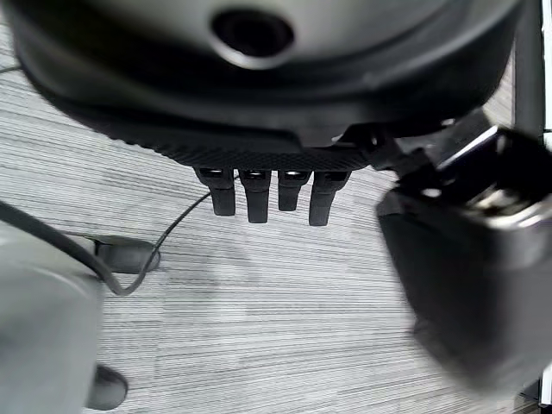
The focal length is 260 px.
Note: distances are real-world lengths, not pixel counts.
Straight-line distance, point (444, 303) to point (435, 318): 7 millimetres.
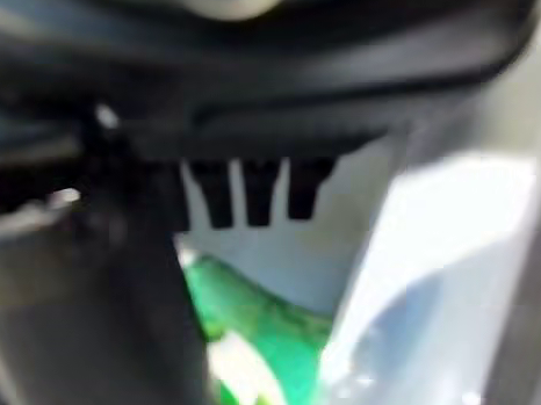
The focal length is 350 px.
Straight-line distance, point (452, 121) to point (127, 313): 92 millimetres.
